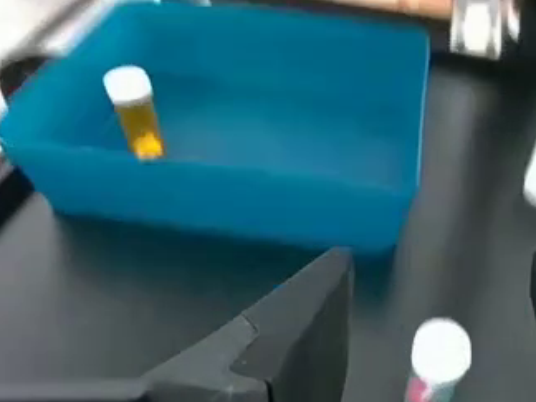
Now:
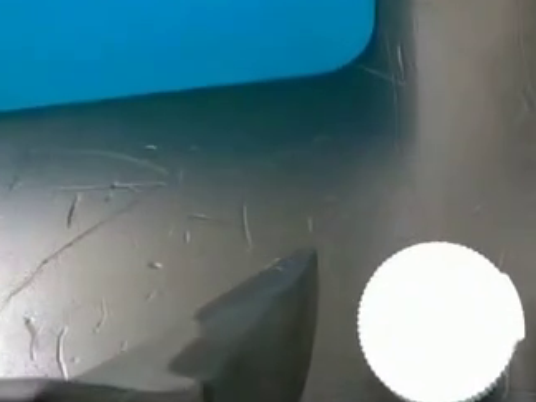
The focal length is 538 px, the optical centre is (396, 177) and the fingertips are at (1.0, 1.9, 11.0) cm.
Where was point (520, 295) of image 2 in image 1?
[471, 347]
